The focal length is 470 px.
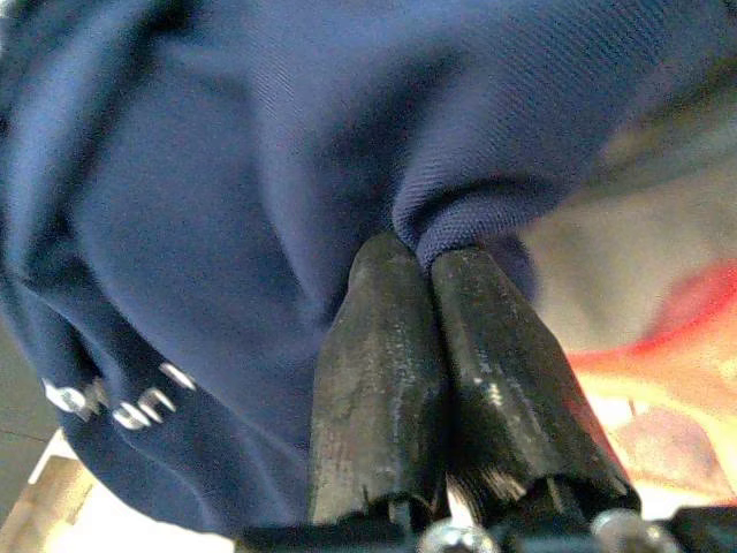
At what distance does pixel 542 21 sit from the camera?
0.203ft

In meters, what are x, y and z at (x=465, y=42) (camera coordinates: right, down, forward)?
(0.014, -0.032, 0.065)

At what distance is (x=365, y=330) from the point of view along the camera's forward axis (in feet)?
0.207

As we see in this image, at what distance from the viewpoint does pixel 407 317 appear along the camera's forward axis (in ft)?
0.211

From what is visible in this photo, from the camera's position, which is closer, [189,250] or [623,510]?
[623,510]

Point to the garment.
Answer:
[255, 209]

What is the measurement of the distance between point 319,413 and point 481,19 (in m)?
0.057

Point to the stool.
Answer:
(678,322)

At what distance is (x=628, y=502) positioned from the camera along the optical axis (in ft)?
0.202

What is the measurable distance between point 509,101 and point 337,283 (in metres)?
0.050

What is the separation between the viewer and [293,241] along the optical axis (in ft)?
0.321

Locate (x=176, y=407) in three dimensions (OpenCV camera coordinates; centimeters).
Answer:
(-6.7, 4.7, 16.1)

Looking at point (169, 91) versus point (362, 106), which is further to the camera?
point (169, 91)

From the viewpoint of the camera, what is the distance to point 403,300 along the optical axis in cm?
6.7

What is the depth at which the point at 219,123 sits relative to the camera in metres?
0.105

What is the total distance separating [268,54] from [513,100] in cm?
4.6

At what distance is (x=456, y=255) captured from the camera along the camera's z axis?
7.4cm

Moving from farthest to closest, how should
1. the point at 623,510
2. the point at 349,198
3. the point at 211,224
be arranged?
1. the point at 211,224
2. the point at 349,198
3. the point at 623,510
